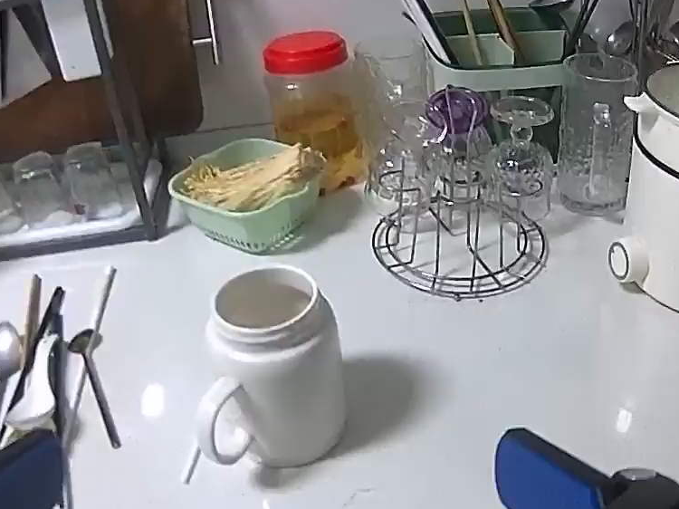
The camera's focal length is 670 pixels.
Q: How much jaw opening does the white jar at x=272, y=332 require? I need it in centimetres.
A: 8.4 centimetres or so.
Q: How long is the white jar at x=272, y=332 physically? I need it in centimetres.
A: Around 13.8 centimetres, longest side.
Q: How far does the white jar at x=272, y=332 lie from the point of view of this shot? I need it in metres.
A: It's roughly 0.397 metres from the lens.
